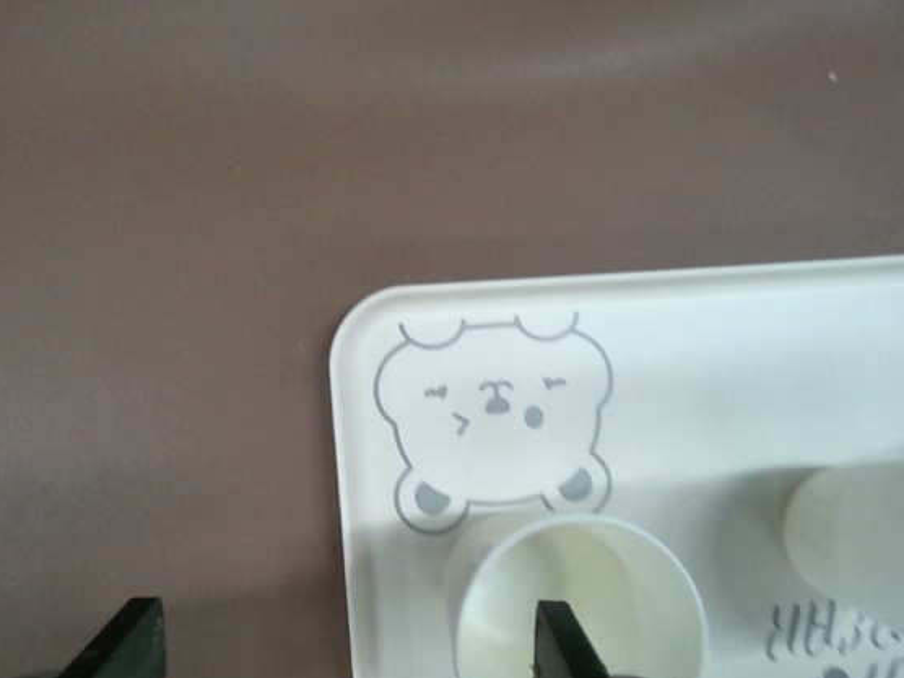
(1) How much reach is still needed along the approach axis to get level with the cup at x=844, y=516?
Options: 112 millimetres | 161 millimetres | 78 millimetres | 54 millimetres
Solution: 78 millimetres
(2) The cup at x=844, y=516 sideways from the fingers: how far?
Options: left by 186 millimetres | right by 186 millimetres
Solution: right by 186 millimetres
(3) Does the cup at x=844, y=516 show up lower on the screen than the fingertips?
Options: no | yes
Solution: no
